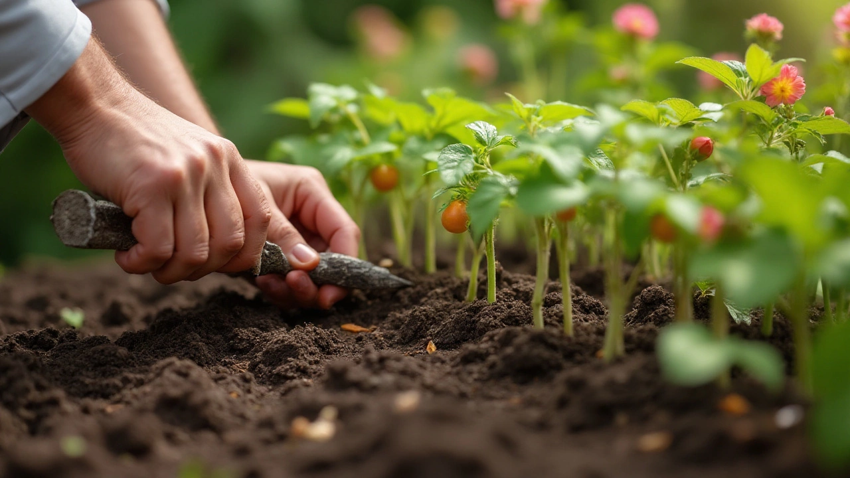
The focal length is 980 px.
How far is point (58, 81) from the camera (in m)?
0.702
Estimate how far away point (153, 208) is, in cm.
70.4
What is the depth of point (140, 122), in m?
0.725
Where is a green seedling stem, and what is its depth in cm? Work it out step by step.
Position in the image: (564, 275)
Endpoints: (561, 222), (568, 336)
Span in the image = √((568 - 561)² + (336 - 222)²) = 114 px
True span ≈ 8.1 cm
Distance = focal length · true span / span in the image = 980 · 8.1 / 114 = 69.6 cm
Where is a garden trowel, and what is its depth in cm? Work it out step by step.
Position in the image: (117, 236)
Endpoints: (53, 215), (412, 284)
Span in the image = √((412 - 53)² + (284 - 215)²) = 366 px
True span ≈ 26.8 cm
Distance = focal length · true span / span in the image = 980 · 26.8 / 366 = 71.8 cm
